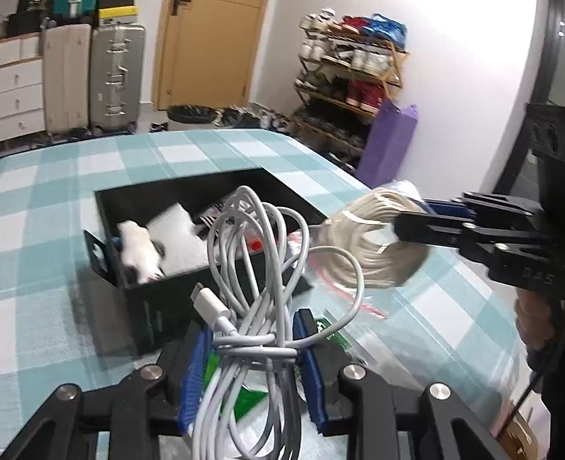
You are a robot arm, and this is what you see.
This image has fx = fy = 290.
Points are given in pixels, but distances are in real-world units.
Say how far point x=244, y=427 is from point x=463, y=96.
~164.1 centimetres
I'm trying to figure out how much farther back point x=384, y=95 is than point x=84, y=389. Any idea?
~124.9 centimetres
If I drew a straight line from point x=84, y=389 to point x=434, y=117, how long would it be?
~171.6 centimetres
